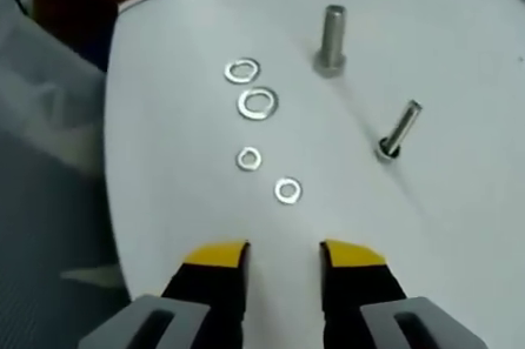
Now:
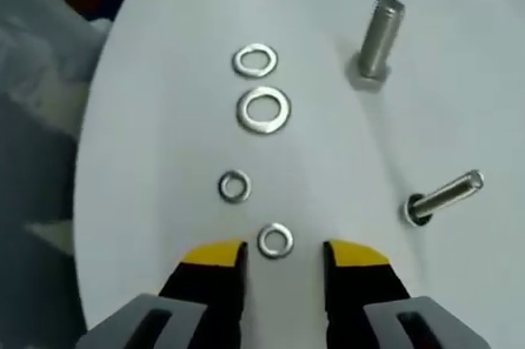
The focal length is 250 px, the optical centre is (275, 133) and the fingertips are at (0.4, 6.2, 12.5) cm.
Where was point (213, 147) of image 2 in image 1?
[224, 137]
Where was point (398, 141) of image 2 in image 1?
[363, 106]
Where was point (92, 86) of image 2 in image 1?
[105, 115]
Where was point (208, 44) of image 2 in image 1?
[199, 65]
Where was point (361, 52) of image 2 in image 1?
[322, 48]
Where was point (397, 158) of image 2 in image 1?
[367, 117]
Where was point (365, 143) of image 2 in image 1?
[338, 113]
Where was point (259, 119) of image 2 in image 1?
[256, 110]
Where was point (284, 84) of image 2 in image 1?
[268, 83]
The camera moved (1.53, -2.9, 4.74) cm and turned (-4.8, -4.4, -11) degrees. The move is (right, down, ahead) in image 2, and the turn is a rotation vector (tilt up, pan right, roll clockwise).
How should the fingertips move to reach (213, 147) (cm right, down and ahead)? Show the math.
Match in image 1: (224, 137)
Lens distortion: small
Corrected for the turn = (224, 137) rotated by (4.8, 4.4, 11) degrees = (246, 108)
Shift in y = 108 − 147 = -39 px
Pixels from centre = 108 − 133 = -25 px
Depth = (focal length × move down − pixels from centre × move ahead) ÷ shift = (250 × (-2.9) − (-25) × 4.74) ÷ (-39) = (-725 − (-118.5)) ÷ (-39) = -606.5 ÷ (-39) = 15.6 cm
Right of the camera = (x − centre x) × depth ÷ focal length = (213 − 275) × 15.6 ÷ 250 = -3.9 cm
Down from the camera = (y − centre y) × depth ÷ focal length = (147 − 133) × 15.6 ÷ 250 = 0.9 cm
Offset = (right, down, depth) − fingertips = (-3.9, 0.9, 15.6) − (0.4, 6.2, 12.5) = (-4.3, -5.3, 3.1) cm
If I closed now, would that point be between the fingertips? no
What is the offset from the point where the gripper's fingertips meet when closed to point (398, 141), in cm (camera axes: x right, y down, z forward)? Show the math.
Match in image 1: (363, 106)
Lens distortion: significant, but it mostly cancels in the depth
Corrected for the turn = (363, 106) rotated by (4.8, 4.4, 11) degrees = (392, 104)
Shift in y = 104 − 141 = -37 px
Pixels from centre = 104 − 133 = -29 px
Depth = (focal length × move down − pixels from centre × move ahead) ÷ shift = (250 × (-2.9) − (-29) × 4.74) ÷ (-37) = (-725 − (-137.46)) ÷ (-37) = -587.54 ÷ (-37) = 15.9 cm
Right of the camera ≈ 8.5 cm
Down from the camera ≈ 0.6 cm
Offset = (right, down, depth) − fingertips = (8.5, 0.6, 15.9) − (0.4, 6.2, 12.5) = (8.1, -5.6, 3.4) cm
If I closed now, would that point be between the fingertips? no
